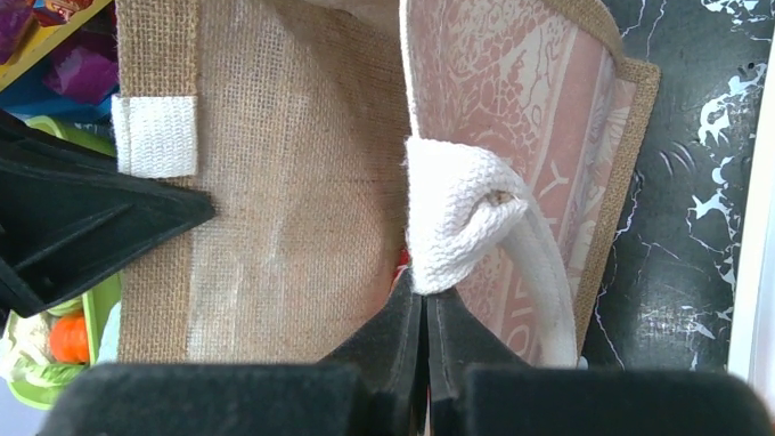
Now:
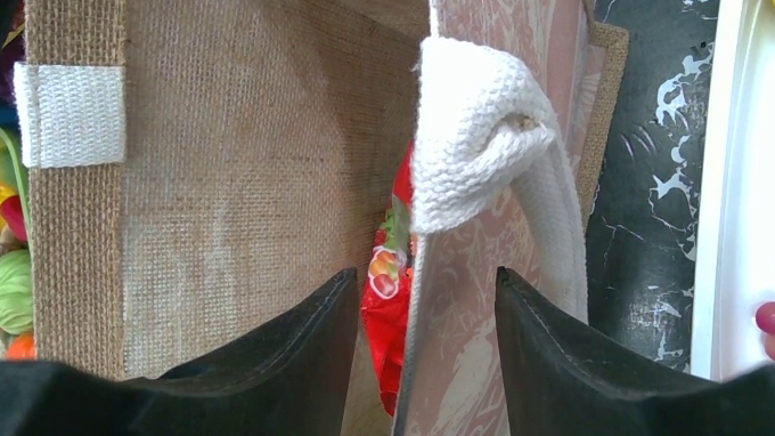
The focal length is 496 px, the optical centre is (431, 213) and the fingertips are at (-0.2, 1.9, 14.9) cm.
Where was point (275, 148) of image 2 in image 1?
[332, 172]
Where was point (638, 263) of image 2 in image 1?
[673, 282]
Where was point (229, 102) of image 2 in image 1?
[288, 127]
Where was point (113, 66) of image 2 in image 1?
[187, 96]
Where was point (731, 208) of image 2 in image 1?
[773, 236]
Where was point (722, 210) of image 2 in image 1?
[765, 239]
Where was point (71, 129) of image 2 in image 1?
[154, 149]
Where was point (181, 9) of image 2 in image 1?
[245, 46]
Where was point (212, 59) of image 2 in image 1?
[273, 89]
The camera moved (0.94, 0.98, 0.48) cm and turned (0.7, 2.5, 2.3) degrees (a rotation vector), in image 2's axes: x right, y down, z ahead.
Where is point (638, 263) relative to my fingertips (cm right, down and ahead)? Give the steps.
Match in image 1: (673, 282)
Lens distortion: small
With the camera's turn undone = (673, 282) rotated by (-0.7, -2.5, -2.3) degrees = (650, 278)
Disparity in y = 278 - 263 = 15 px
Pixels from centre = 278 - 213 = 65 px
Depth = (focal length × move down - pixels from centre × move ahead) / disparity = (496 × 0.98 - 65 × 0.48) / 15 = (486.08 - 31.2) / 15 = 454.88 / 15 = 30.3 cm
Right of the camera = (x - centre x) × depth / focal length = (638 - 431) × 30.3 / 496 = 12.6 cm
Down from the camera = (y - centre y) × depth / focal length = (263 - 213) × 30.3 / 496 = 3.1 cm
From the fingertips = (right, down, depth) - fingertips = (12.6, 3.1, 30.3) - (-0.2, 1.9, 14.9) = (12.8, 1.2, 15.4) cm
Between the fingers? no
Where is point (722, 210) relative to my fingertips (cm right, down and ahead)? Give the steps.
Match in image 1: (765, 239)
Lens distortion: small
With the camera's turn undone = (765, 239) rotated by (-0.7, -2.5, -2.3) degrees = (735, 232)
Disparity in y = 232 - 210 = 22 px
Pixels from centre = 232 - 213 = 19 px
Depth = (focal length × move down - pixels from centre × move ahead) / disparity = (496 × 0.98 - 19 × 0.48) / 22 = (486.08 - 9.12) / 22 = 476.96 / 22 = 21.7 cm
Right of the camera = (x - centre x) × depth / focal length = (722 - 431) × 21.7 / 496 = 12.7 cm
Down from the camera = (y - centre y) × depth / focal length = (210 - 213) × 21.7 / 496 = -0.1 cm
From the fingertips = (right, down, depth) - fingertips = (12.7, -0.1, 21.7) - (-0.2, 1.9, 14.9) = (12.9, -2.0, 6.8) cm
Between the fingers? no
